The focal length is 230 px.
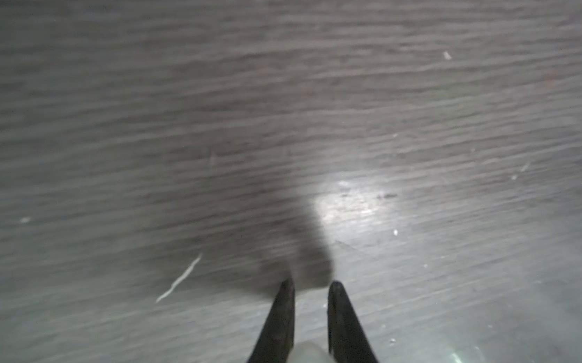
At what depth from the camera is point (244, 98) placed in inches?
2.55

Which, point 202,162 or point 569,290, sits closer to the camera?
point 202,162

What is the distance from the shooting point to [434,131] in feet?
0.254

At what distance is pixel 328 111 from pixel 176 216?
57 millimetres

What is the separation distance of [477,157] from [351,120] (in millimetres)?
56

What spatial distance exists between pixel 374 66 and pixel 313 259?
6.9 centimetres

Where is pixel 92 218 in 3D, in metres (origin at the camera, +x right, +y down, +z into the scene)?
(-0.057, 0.010, 0.074)

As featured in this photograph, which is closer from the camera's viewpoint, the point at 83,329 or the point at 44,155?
the point at 44,155

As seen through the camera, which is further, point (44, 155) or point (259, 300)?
point (259, 300)

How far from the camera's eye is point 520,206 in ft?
0.329

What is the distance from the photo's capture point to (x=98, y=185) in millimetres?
70

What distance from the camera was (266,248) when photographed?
88 mm

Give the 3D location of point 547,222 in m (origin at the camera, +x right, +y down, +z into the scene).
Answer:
(0.128, 0.019, 0.108)

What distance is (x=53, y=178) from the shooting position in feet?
0.222

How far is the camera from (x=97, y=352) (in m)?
0.098

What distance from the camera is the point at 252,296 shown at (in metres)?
0.097

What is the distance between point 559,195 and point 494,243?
0.036 m
